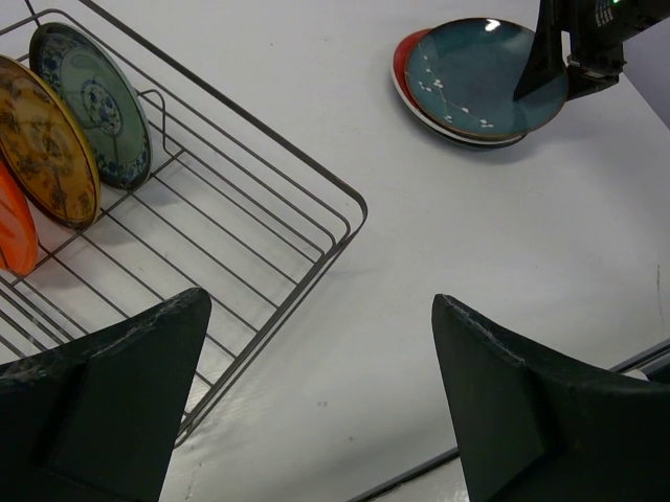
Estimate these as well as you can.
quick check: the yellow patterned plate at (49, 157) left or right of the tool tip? To bring the tool in line with the yellow patterned plate at (49, 157), nudge it left.
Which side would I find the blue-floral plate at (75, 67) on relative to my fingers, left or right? The blue-floral plate at (75, 67) lies to the gripper's left.
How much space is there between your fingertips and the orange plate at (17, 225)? The orange plate at (17, 225) sits 30.6 cm from the gripper's fingertips.
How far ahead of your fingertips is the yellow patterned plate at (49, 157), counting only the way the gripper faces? The forward distance from the fingertips along the gripper's axis to the yellow patterned plate at (49, 157) is 20.1 cm.
